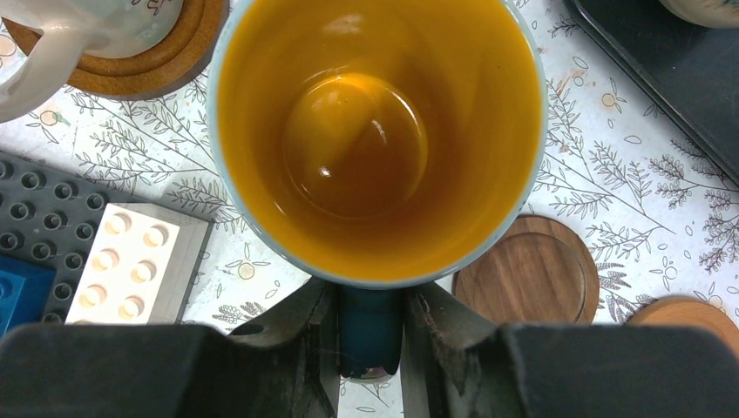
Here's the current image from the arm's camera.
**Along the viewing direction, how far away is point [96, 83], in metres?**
Approximately 0.191 metres.

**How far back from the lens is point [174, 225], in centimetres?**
Roughly 16.1 centimetres from the viewpoint.

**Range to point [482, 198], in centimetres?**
Around 10.4 centimetres.

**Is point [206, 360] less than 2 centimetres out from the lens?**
No

